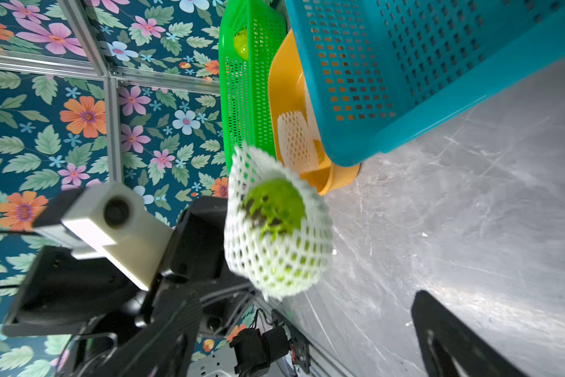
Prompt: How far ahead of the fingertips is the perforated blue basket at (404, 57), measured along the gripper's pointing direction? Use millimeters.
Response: 219 mm

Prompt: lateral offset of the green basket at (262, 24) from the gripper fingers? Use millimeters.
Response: Left 75 mm

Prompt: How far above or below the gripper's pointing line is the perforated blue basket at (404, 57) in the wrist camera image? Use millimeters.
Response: Up 95 mm

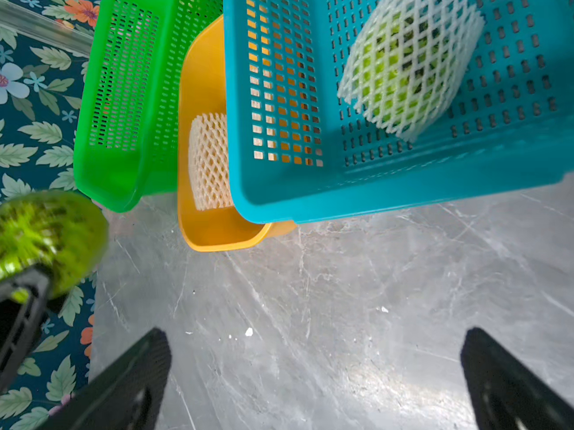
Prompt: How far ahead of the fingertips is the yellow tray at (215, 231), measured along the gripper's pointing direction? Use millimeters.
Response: 227 mm

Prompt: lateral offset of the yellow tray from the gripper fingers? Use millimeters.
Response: Left 111 mm

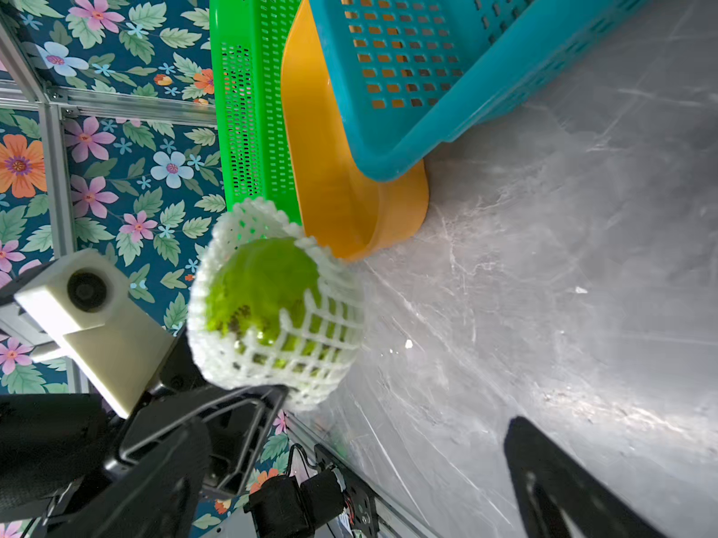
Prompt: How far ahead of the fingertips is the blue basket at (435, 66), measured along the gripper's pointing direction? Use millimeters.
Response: 178 mm

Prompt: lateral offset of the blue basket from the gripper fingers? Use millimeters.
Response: Right 57 mm

